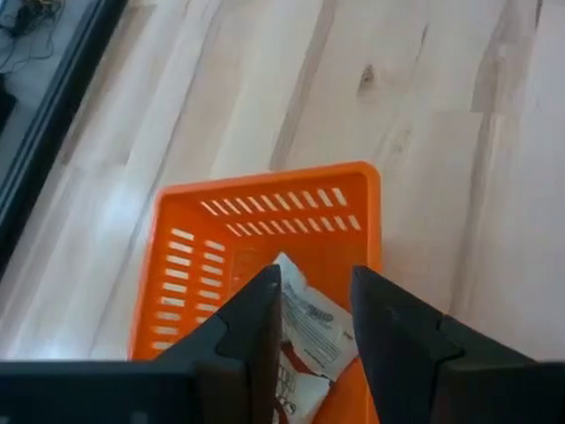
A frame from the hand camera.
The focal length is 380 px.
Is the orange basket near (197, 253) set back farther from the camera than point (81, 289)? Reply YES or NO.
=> NO.
